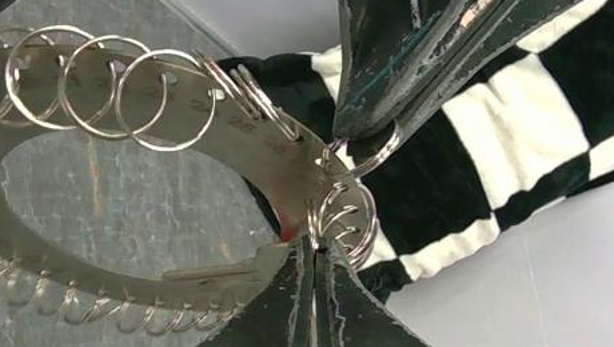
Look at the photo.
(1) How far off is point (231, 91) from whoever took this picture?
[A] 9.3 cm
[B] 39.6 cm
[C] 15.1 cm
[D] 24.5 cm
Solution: C
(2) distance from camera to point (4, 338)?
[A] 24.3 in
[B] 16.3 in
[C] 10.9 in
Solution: B
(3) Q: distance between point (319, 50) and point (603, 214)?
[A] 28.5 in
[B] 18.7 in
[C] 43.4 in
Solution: B
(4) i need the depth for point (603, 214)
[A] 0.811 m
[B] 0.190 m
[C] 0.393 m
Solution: A
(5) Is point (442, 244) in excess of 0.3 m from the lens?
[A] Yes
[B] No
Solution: A
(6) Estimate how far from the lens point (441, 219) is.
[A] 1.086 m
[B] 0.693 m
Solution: B
